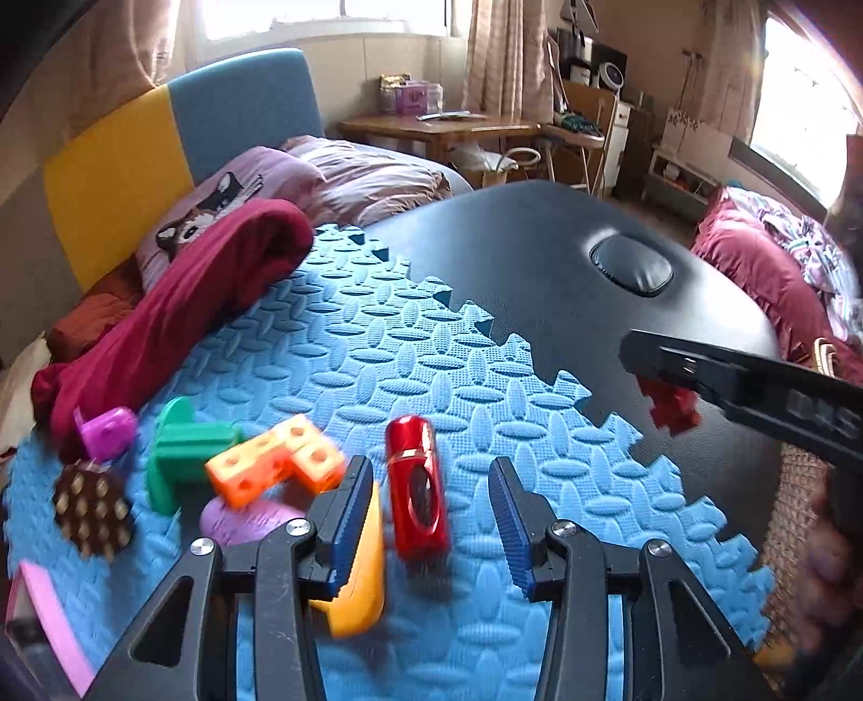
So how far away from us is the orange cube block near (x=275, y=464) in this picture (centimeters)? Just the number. 14.7
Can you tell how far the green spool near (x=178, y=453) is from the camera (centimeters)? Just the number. 13.6
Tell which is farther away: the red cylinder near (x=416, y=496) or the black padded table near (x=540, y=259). black padded table
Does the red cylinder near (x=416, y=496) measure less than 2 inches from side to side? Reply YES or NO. YES
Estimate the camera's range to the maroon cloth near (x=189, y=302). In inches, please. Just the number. 7.9
